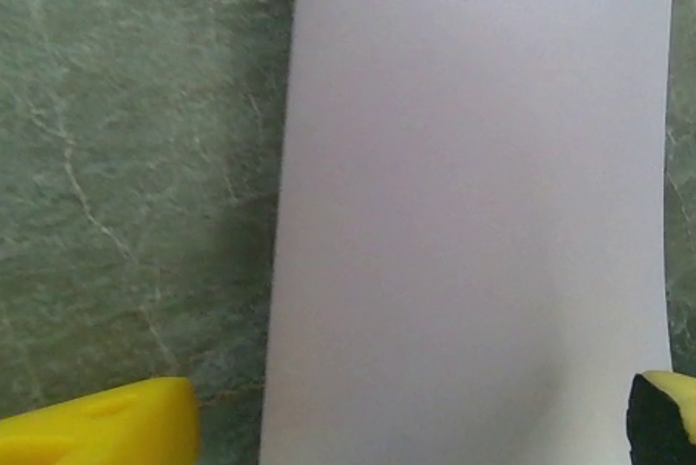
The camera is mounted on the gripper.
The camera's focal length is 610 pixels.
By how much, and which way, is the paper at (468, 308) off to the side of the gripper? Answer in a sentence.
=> Centering the tool tip on the paper at (468, 308) calls for a sideways translation of 1.2 cm right.
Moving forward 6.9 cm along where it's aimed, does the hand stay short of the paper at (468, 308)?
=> no
